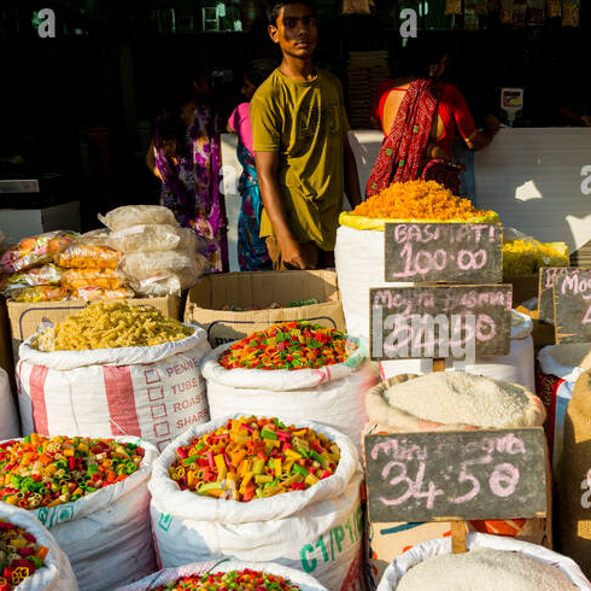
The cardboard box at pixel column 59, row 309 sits 253.1 centimeters from the camera.
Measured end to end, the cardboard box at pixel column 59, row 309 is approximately 48.2 centimeters.
